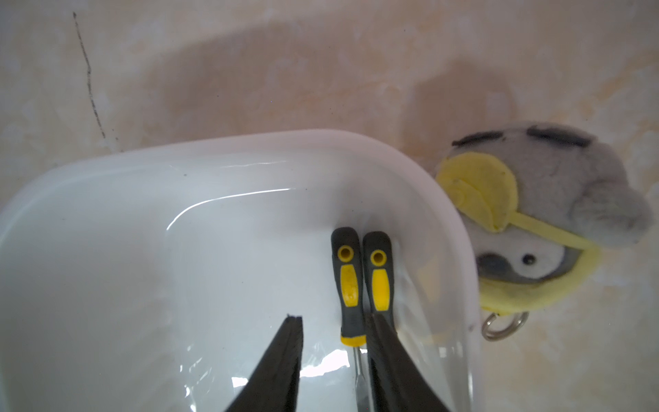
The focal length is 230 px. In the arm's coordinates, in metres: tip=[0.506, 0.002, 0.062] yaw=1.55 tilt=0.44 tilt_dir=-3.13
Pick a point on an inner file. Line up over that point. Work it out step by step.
Inner file: pixel (347, 282)
Where the gripper would land: (333, 291)
Error right in the image ≈ 0.008 m
Error up in the image ≈ 0.010 m
Image right, in the arm's axes = (cos(yaw), sin(yaw)) = (cos(1.55), sin(1.55)) = (0.021, 1.000)
Image up, in the arm's axes = (-sin(yaw), cos(yaw)) = (-1.000, 0.021)
Move = error right × image right + error up × image up = 0.008 × (0.021, 1.000) + 0.010 × (-1.000, 0.021) = (-0.010, 0.008) m
New position = tip + move = (0.506, 0.002) + (-0.010, 0.008) = (0.496, 0.010) m
Distance to move = √((-0.010)² + 0.008²) = 0.013 m
Lined up before moving (within 0.02 m)? 0.013 < 0.02, so yes
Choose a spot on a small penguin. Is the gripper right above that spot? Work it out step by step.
Small penguin: pixel (534, 214)
Where the gripper would land: (333, 291)
Error right in the image ≈ 0.071 m
Error up in the image ≈ 0.047 m
Image right, in the arm's axes = (cos(yaw), sin(yaw)) = (cos(1.55), sin(1.55)) = (0.021, 1.000)
Image up, in the arm's axes = (-sin(yaw), cos(yaw)) = (-1.000, 0.021)
Move = error right × image right + error up × image up = 0.071 × (0.021, 1.000) + 0.047 × (-1.000, 0.021) = (-0.046, 0.072) m
New position = tip + move = (0.506, 0.002) + (-0.046, 0.072) = (0.460, 0.074) m
Distance to move = √((-0.046)² + 0.072²) = 0.085 m
Lined up (within 0.02 m)? 0.085 ≥ 0.02, so no
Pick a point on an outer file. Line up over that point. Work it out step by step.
Outer file: pixel (379, 282)
Where the gripper would land: (333, 291)
Error right in the image ≈ 0.025 m
Error up in the image ≈ 0.011 m
Image right, in the arm's axes = (cos(yaw), sin(yaw)) = (cos(1.55), sin(1.55)) = (0.021, 1.000)
Image up, in the arm's axes = (-sin(yaw), cos(yaw)) = (-1.000, 0.021)
Move = error right × image right + error up × image up = 0.025 × (0.021, 1.000) + 0.011 × (-1.000, 0.021) = (-0.010, 0.025) m
New position = tip + move = (0.506, 0.002) + (-0.010, 0.025) = (0.496, 0.027) m
Distance to move = √((-0.010)² + 0.025²) = 0.027 m
Lined up before moving (within 0.02 m)? 0.027 ≥ 0.02, so no
